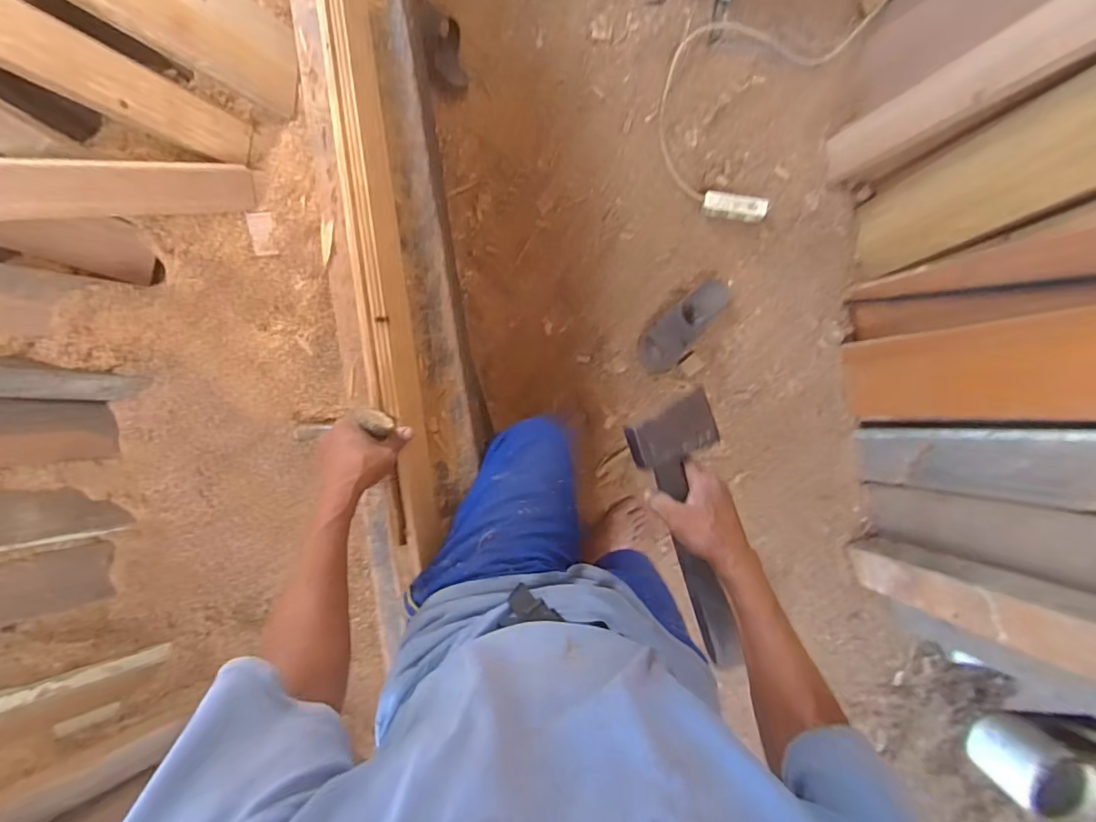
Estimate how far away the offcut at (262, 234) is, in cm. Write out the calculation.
Edges: (259, 211), (265, 256)
True size ~ 9.1 cm
Size in the image = sqrt((265 - 259)**2 + (256 - 211)**2) = 45 px
Focal length ~ 520 px
Distance = focal length * true size / size in the image = 520 * 9.1 / 45 = 105.2 cm
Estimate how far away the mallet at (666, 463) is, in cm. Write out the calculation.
Edges: (659, 413), (742, 662)
True size ~ 31.2 cm
Size in the image = sqrt((742 - 659)**2 + (662 - 413)**2) = 262 px
Distance = focal length * true size / size in the image = 520 * 31.2 / 262 = 61.9 cm
